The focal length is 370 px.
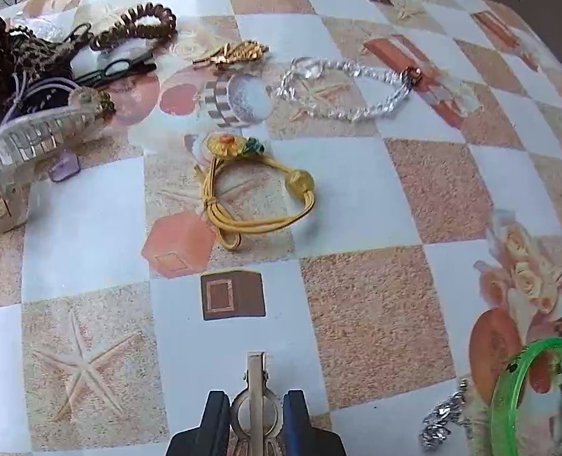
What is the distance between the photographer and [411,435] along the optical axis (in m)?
0.131

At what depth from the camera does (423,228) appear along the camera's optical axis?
0.178 m

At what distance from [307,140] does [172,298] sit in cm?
10.7

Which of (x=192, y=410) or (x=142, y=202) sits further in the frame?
(x=142, y=202)

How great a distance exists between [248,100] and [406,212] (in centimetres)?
10.4

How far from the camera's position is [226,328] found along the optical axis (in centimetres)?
14.1

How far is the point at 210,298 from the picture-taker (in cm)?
14.6

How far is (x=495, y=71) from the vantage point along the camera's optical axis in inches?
10.77

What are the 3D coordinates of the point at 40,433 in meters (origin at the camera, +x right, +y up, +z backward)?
(-0.100, -0.079, -0.108)

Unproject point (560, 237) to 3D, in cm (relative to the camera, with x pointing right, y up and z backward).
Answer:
(19.1, 0.6, -19.8)

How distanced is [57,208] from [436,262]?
0.187 meters

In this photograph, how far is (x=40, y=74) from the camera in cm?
17.1

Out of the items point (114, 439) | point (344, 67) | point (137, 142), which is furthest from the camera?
point (344, 67)

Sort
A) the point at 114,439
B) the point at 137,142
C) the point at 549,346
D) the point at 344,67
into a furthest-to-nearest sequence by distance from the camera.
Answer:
the point at 344,67, the point at 137,142, the point at 549,346, the point at 114,439

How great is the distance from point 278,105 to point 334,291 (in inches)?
4.33

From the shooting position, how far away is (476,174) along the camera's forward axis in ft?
0.669

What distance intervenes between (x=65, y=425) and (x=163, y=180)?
119mm

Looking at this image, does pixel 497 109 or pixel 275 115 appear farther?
pixel 497 109

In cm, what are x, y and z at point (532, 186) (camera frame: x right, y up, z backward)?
(17.4, 3.9, -21.2)

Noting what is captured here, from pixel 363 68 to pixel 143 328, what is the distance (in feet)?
0.686

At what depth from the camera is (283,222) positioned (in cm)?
15.2

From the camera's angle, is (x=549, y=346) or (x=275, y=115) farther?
(x=275, y=115)

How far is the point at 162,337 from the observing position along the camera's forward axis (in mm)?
136
